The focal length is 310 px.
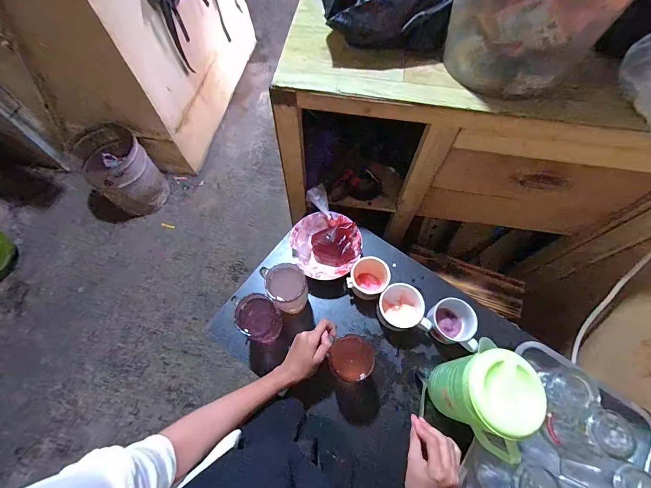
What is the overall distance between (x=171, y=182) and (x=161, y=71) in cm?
49.2

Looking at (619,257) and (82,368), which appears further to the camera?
(82,368)

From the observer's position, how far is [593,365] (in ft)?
2.354

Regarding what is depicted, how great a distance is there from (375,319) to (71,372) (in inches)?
51.22

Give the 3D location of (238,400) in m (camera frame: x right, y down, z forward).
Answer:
(-0.126, 0.229, 0.458)

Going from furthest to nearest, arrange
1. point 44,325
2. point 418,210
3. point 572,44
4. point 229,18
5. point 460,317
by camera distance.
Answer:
point 229,18
point 44,325
point 418,210
point 460,317
point 572,44

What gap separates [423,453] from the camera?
0.461m

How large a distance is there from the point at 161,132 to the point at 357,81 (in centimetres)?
125.5

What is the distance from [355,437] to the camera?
57.2cm

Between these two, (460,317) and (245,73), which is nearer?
(460,317)

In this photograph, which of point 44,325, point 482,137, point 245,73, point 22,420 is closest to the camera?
point 482,137

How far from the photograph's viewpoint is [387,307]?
2.180 feet

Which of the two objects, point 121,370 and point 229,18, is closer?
point 121,370

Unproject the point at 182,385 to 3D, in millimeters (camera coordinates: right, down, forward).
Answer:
(-572, 565, 1253)

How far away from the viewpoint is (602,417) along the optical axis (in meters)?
0.499

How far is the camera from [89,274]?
1428mm

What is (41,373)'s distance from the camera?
1259mm

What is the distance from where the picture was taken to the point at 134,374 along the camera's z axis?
1242 millimetres

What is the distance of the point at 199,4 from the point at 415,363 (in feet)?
5.724

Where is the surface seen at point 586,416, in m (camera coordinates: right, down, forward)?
(0.403, 0.267, 0.485)

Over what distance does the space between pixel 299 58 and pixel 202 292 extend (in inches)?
43.23

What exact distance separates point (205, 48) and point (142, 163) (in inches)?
26.86

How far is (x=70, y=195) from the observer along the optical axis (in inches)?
57.84
